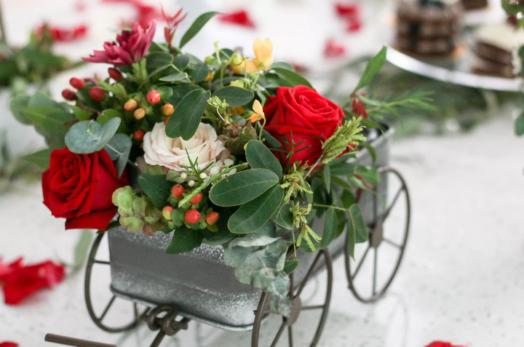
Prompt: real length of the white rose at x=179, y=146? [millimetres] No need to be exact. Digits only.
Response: 56

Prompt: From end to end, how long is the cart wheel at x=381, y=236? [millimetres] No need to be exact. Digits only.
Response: 122

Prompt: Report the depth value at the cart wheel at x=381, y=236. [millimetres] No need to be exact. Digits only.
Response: 684

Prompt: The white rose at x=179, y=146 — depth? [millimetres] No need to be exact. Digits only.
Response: 522

